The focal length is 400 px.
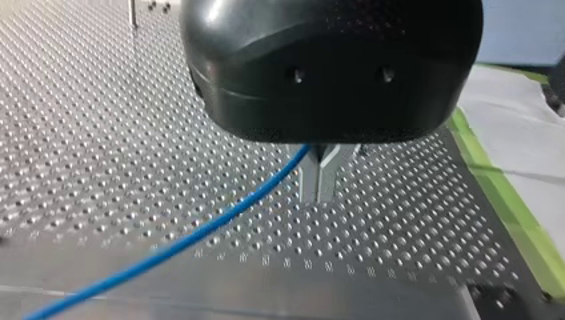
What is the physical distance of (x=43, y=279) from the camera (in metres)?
0.316

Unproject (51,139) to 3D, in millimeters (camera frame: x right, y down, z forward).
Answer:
(-263, -37, 453)

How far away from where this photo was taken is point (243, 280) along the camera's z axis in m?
0.347

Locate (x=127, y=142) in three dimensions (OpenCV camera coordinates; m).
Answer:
(-0.186, -0.036, 0.472)

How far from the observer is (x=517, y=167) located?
585 millimetres

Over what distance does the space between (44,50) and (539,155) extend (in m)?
0.774

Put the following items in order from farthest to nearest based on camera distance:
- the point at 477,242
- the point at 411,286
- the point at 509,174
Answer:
the point at 509,174 → the point at 477,242 → the point at 411,286

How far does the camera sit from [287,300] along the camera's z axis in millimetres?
338

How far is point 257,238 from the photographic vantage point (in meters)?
0.388

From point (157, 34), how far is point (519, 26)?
0.881 meters

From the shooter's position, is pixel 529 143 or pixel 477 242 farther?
pixel 529 143

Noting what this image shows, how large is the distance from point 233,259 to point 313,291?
7.6 centimetres

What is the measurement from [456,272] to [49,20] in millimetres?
747

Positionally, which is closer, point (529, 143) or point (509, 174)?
point (509, 174)

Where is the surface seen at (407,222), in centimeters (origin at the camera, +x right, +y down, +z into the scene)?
(13.2, 5.4, 44.5)

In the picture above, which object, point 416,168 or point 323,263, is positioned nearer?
point 323,263

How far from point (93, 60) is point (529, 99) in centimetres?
81.9

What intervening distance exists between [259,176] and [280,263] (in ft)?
0.414

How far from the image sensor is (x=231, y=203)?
0.420m

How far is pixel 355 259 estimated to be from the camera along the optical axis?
38.9cm

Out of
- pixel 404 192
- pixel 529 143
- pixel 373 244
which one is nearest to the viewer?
pixel 373 244

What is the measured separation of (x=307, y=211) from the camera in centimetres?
43.1

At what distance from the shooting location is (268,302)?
1.097 feet
